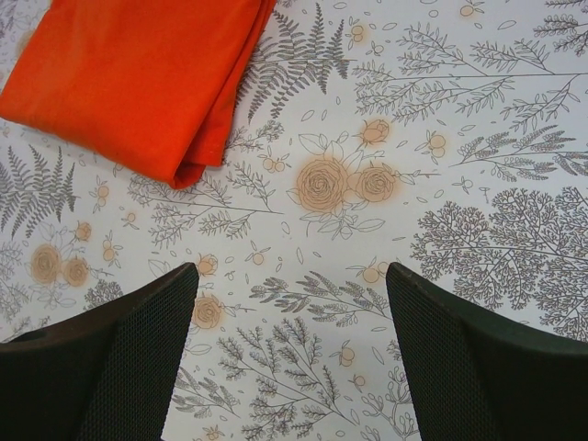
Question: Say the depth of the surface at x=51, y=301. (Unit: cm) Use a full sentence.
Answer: As far as I can tell, the surface at x=51, y=301 is 35.0 cm from the camera.

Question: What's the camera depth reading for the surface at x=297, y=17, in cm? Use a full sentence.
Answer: The camera sees the surface at x=297, y=17 at a depth of 29.6 cm.

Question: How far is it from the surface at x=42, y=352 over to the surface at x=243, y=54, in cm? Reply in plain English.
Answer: Straight-line distance, the surface at x=42, y=352 to the surface at x=243, y=54: 28.0 cm.

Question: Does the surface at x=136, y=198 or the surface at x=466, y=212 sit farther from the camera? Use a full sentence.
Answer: Of the pair the surface at x=136, y=198 and the surface at x=466, y=212, the one farther out is the surface at x=136, y=198.

